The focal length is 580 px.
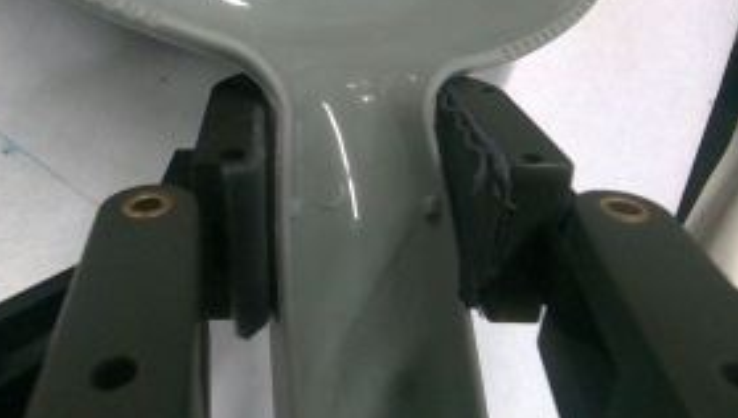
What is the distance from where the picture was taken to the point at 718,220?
357 mm

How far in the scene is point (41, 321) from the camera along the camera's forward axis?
0.223 ft

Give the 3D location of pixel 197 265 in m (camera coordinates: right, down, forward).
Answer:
(-0.020, 0.007, 0.066)

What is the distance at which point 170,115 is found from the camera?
0.382 ft

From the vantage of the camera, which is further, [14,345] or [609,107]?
[609,107]

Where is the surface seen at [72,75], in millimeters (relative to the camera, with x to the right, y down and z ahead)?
(-59, -27, 108)

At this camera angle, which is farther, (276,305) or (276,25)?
(276,25)

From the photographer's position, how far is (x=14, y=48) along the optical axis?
10.3 centimetres

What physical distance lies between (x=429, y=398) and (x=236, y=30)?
0.080 meters

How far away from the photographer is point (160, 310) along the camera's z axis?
0.193 feet

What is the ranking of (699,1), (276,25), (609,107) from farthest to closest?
(699,1)
(609,107)
(276,25)

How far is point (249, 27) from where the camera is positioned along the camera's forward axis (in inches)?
4.67

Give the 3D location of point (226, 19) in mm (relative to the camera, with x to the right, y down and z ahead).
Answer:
(-30, -40, 117)

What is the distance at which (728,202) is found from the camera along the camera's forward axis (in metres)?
0.363

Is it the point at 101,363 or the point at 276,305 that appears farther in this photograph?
the point at 276,305

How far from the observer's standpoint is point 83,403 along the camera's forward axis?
4.8 centimetres

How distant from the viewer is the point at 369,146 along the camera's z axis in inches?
3.90

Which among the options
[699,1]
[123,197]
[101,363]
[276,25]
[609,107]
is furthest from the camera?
[699,1]

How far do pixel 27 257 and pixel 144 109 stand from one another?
0.036 meters

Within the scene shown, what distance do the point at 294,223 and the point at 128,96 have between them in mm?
50

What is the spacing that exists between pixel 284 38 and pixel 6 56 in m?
0.054
